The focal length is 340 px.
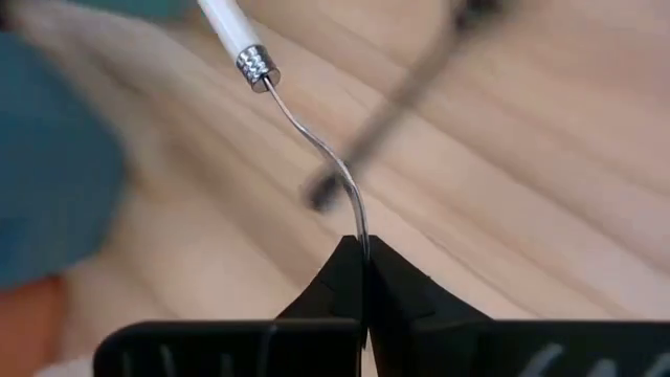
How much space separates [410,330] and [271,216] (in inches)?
7.89

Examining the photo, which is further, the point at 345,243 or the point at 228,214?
the point at 228,214

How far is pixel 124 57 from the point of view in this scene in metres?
0.32

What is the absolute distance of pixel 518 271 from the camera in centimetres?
18.4

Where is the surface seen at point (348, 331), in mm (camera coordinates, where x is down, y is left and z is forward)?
(15, -2, 35)

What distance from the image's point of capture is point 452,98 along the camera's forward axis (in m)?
0.19

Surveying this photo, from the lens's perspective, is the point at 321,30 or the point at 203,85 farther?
the point at 203,85

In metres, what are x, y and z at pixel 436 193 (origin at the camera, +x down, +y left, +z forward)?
(0.002, -0.062, 0.201)

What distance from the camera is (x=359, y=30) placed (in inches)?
8.48

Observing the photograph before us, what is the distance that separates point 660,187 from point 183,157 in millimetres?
312

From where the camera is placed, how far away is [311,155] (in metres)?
0.24

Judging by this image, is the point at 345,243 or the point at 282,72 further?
the point at 282,72

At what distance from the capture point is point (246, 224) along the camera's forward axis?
26.5 cm

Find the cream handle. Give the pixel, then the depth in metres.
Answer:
(226, 21), 0.102 metres

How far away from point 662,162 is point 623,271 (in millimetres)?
54

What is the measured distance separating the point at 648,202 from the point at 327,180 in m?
0.17

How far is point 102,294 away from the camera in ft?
1.18

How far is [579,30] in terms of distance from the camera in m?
0.17
